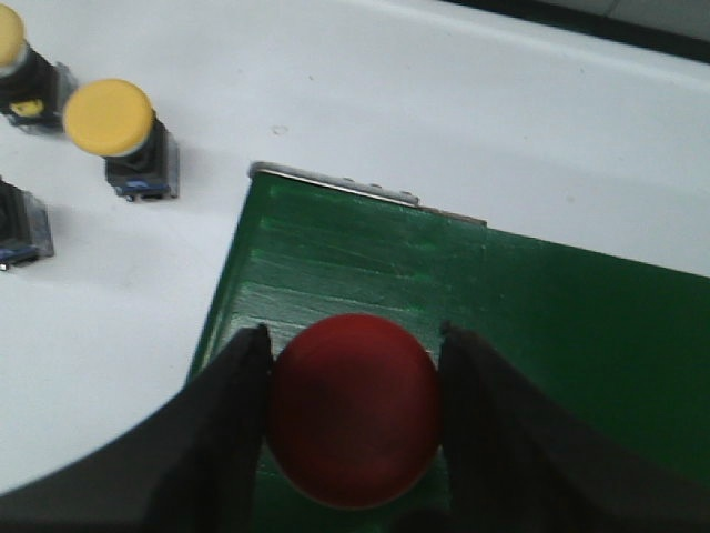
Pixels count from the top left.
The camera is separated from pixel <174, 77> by 336 millimeters.
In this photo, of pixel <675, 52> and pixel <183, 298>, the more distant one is pixel <675, 52>.
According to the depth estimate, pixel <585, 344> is 237 millimeters from the camera.
